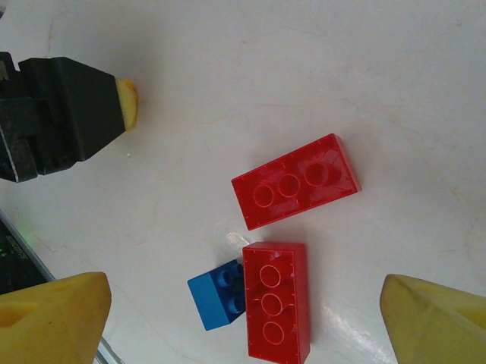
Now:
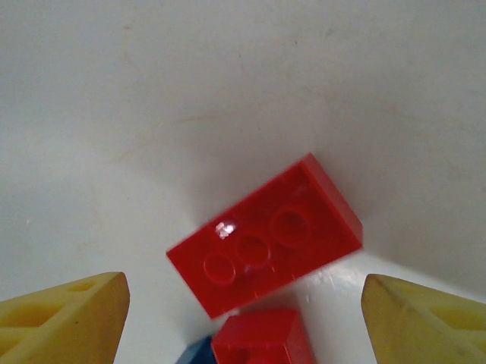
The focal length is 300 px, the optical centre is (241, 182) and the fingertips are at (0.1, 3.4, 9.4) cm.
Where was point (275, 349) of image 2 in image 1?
[285, 257]
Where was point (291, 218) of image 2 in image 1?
[318, 168]
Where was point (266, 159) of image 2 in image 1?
[311, 138]
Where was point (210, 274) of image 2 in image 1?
[256, 199]
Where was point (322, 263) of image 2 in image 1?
[330, 199]
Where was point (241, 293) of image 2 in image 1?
[273, 214]
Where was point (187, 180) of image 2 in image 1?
[254, 143]
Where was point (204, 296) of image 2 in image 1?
[248, 213]
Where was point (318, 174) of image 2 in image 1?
[342, 146]
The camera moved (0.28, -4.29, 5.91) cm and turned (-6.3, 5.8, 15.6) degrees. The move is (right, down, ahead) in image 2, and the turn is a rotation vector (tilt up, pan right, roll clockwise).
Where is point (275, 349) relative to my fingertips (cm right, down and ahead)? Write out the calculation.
Same point in image 1: (285, 257)
Lens distortion: small
With the camera's turn undone = (285, 257) rotated by (6.3, -5.8, -15.6) degrees = (268, 212)
Disparity in y = 212 - 349 = -137 px
Pixels from centre = 212 - 182 = 30 px
Depth = (focal length · move down - pixels from centre · move ahead) / disparity = (300 · (-4.29) - 30 · 5.91) / (-137) = (-1287 - 177.3) / (-137) = -1464.3 / (-137) = 10.7 cm
Right of the camera = (x - centre x) · depth / focal length = (275 - 241) · 10.7 / 300 = 1.2 cm
Down from the camera = (y - centre y) · depth / focal length = (349 - 182) · 10.7 / 300 = 6.0 cm
Offset = (right, down, depth) - fingertips = (1.2, 6.0, 10.7) - (0.1, 3.4, 9.4) = (1.1, 2.6, 1.3) cm
Is that point where the fingertips would close? no
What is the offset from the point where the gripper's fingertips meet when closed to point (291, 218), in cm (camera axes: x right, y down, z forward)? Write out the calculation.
Same point in image 1: (318, 168)
Lens distortion: small
With the camera's turn undone = (318, 168) rotated by (6.3, -5.8, -15.6) degrees = (277, 119)
Disparity in y = 119 - 218 = -99 px
Pixels from centre = 119 - 182 = -63 px
Depth = (focal length · move down - pixels from centre · move ahead) / disparity = (300 · (-4.29) - (-63) · 5.91) / (-99) = (-1287 - (-372.33)) / (-99) = -914.67 / (-99) = 9.2 cm
Right of the camera = (x - centre x) · depth / focal length = (291 - 241) · 9.2 / 300 = 1.5 cm
Down from the camera = (y - centre y) · depth / focal length = (218 - 182) · 9.2 / 300 = 1.1 cm
Offset = (right, down, depth) - fingertips = (1.5, 1.1, 9.2) - (0.1, 3.4, 9.4) = (1.4, -2.3, -0.2) cm
Is that point where the fingertips would close? no
